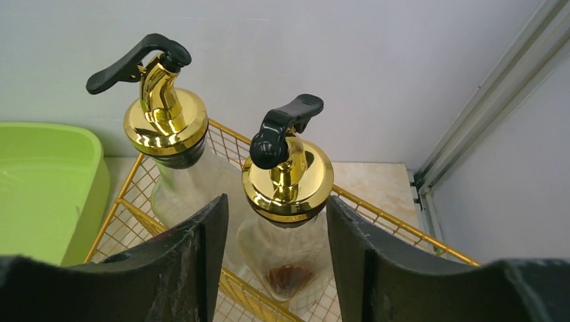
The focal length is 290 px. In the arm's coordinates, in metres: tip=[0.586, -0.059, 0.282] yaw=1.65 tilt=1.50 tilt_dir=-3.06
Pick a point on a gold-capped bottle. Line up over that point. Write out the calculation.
Gold-capped bottle: at (288, 176)
Spot straight below the gripper: (277, 202)
Gap right in the picture ~ 0.005 m
Gap up in the picture ~ -0.006 m (measured parallel to the ground, though from here the point appears above the landing spot)
Picture right, in the arm's axes = (cos(yaw), sin(yaw)) = (cos(1.65), sin(1.65)) = (-0.079, 0.997)
Picture up, in the arm's axes = (-sin(yaw), cos(yaw)) = (-0.997, -0.079)
Move = gap right * picture right + gap up * picture up = 0.005 * (-0.079, 0.997) + (-0.006) * (-0.997, -0.079) = (0.006, 0.005) m
Target = tip + move = (0.586, -0.059) + (0.006, 0.005) = (0.592, -0.054) m
Distance to move = sqrt(0.006**2 + 0.005**2) = 0.008 m
Lined up to begin with (within 0.02 m)? 0.008 < 0.02, so yes
